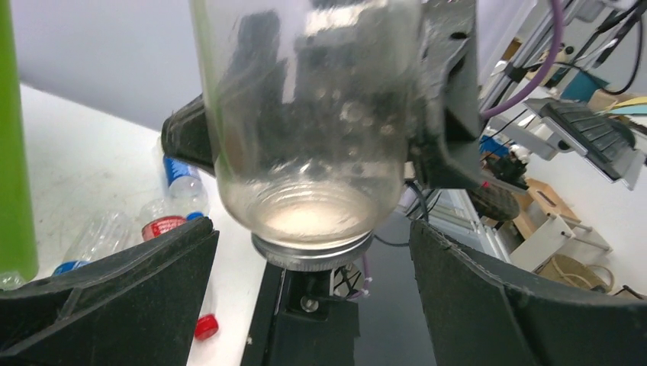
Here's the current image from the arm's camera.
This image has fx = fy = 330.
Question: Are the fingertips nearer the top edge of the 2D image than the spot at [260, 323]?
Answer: yes

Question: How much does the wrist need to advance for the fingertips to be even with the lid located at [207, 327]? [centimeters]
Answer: 4.2 centimeters

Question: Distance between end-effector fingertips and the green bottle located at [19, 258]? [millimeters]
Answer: 419 millimeters

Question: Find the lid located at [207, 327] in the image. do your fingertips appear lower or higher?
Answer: higher

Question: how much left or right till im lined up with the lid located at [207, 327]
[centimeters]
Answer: left 13.9 centimeters

